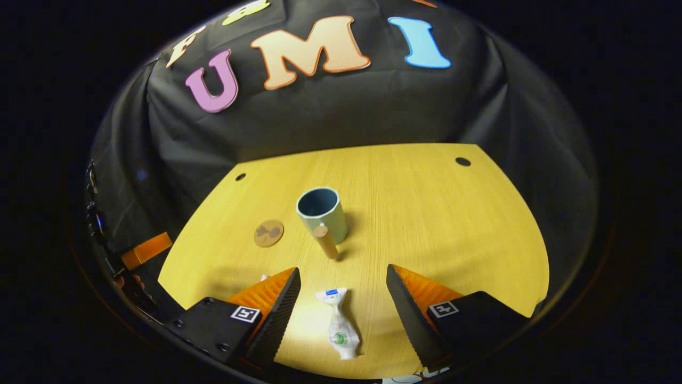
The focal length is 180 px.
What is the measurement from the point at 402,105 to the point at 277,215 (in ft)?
1.844

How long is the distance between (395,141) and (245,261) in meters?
0.656

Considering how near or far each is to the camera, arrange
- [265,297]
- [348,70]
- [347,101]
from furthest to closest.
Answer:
[347,101], [348,70], [265,297]

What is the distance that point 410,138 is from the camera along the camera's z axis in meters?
0.583

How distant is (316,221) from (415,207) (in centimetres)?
22.6

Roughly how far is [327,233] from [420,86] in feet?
1.926

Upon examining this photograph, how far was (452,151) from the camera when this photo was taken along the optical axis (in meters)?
0.514

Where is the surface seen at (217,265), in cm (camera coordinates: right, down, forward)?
(-32.4, 20.5, 32.4)

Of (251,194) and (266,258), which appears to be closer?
(266,258)

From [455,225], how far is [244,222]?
0.538 metres

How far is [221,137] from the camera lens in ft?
1.869

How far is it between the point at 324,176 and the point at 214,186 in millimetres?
670

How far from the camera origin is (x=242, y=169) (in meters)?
0.710

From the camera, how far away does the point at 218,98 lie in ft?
1.363

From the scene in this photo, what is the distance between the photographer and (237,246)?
1.211ft

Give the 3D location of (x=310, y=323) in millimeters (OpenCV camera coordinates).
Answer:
(-52, 241, 207)

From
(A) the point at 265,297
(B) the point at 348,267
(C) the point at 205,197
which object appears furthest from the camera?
(C) the point at 205,197

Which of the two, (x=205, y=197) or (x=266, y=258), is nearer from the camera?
(x=266, y=258)

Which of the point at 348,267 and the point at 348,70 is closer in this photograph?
the point at 348,267

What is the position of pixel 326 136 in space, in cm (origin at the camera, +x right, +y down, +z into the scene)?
(-5.7, -25.2, 60.1)

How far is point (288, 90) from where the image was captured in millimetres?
455

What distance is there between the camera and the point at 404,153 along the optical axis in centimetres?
55.2

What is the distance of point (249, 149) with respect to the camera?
63.9 centimetres
